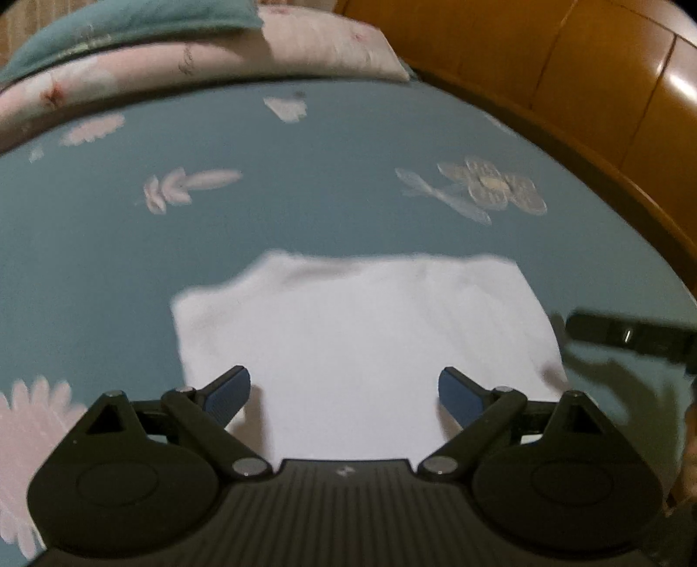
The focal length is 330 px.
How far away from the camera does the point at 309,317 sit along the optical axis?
18.2cm

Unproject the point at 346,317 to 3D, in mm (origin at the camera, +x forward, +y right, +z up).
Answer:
(185, -1, -19)

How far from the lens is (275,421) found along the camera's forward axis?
0.469ft

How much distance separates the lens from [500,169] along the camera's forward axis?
1.309ft

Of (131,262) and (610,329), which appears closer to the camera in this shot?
(610,329)

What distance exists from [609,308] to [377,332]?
0.863ft

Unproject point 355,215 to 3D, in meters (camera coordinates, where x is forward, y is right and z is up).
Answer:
(0.267, 0.006, 0.056)

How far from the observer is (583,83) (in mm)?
456

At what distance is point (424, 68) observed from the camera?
0.803m

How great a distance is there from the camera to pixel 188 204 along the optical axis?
0.246 m

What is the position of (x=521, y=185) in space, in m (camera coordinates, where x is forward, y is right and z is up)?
(0.383, 0.234, 0.134)

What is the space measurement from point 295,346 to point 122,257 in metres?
0.150

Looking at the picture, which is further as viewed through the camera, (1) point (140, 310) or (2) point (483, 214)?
(2) point (483, 214)

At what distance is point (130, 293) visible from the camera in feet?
0.590

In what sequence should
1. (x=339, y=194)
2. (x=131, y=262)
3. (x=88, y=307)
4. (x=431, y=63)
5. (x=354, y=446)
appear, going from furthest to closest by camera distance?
(x=431, y=63) → (x=339, y=194) → (x=131, y=262) → (x=88, y=307) → (x=354, y=446)

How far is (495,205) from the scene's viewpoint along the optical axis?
1.072 feet

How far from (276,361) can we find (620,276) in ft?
1.311

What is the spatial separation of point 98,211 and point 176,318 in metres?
0.159

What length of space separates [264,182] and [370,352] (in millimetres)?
188

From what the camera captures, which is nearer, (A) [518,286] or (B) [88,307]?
(B) [88,307]

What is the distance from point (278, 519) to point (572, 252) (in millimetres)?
378

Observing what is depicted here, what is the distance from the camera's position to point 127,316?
0.169m

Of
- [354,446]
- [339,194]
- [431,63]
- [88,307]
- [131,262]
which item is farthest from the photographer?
[431,63]
